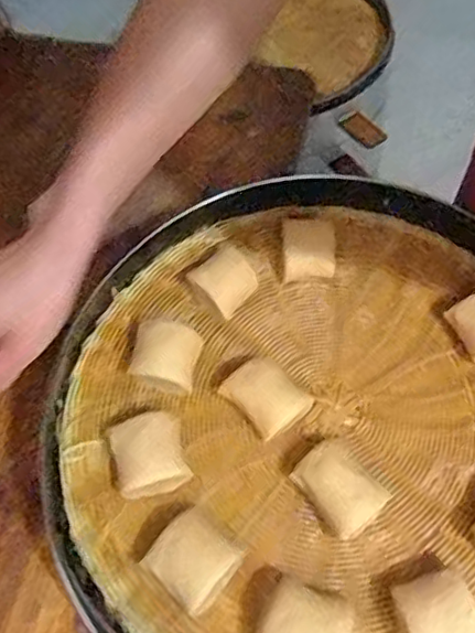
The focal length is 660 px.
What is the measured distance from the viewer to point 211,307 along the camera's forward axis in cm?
60.4

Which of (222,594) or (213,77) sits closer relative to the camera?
(213,77)

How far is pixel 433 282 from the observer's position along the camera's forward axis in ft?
2.037

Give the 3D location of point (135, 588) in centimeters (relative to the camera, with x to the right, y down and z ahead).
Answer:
(-7.2, 19.3, 49.7)

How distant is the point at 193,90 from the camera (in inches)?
17.44

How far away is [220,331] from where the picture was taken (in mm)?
599

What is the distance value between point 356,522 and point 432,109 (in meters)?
1.393

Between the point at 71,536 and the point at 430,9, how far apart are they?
1548 mm

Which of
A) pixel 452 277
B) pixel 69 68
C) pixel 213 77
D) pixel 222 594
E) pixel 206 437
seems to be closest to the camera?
pixel 213 77

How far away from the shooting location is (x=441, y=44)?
5.248ft

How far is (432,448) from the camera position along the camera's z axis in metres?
0.549

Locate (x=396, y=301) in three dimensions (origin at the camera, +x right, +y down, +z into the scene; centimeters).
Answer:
(15.1, -1.5, 61.5)

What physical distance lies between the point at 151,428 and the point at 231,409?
0.072 metres

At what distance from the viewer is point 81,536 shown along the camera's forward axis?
1.670 ft

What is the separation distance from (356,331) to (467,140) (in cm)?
123.7

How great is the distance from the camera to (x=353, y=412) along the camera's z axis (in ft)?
1.859

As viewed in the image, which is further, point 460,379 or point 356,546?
point 460,379

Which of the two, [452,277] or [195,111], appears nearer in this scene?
[195,111]

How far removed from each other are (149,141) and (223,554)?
29.3 cm

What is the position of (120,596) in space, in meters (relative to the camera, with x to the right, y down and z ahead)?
(-0.082, 0.197, 0.494)

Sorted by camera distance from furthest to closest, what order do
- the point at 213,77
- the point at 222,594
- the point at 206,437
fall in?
1. the point at 206,437
2. the point at 222,594
3. the point at 213,77

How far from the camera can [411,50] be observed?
1.596 m

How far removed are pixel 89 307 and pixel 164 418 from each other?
0.136 metres
